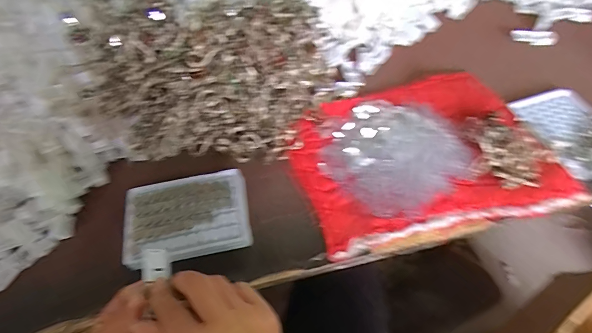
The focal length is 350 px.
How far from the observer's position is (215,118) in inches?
17.24

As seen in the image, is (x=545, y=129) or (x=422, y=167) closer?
(x=422, y=167)

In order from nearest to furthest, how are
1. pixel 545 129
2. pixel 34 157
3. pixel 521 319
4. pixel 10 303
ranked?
pixel 10 303 → pixel 34 157 → pixel 545 129 → pixel 521 319

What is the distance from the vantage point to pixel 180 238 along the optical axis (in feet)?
1.262

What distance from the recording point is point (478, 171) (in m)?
0.428

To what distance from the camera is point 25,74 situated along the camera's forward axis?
0.453 metres

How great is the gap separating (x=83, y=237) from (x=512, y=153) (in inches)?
20.48

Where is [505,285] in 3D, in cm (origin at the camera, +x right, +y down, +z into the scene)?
(63.6, 36.3, 107.3)

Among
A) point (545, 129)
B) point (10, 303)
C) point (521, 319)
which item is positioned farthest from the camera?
point (521, 319)

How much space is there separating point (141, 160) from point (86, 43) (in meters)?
0.154

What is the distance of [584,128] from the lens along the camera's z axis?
18.18 inches

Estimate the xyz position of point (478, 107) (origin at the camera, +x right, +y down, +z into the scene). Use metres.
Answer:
(0.260, -0.084, 0.502)

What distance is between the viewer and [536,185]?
1.376ft

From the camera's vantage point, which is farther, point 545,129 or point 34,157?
point 545,129

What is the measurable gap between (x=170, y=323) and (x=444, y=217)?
30.4cm

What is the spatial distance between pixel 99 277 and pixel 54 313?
0.059 metres

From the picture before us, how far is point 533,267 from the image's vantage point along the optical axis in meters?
1.033

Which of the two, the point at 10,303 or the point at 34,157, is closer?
the point at 10,303

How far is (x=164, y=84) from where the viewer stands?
421 mm

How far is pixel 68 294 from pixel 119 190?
0.132 m

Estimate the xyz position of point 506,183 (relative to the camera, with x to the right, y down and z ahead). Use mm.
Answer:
(249, 21, 418)

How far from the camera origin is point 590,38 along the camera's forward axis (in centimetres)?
57.7

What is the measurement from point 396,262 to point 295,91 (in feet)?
2.425
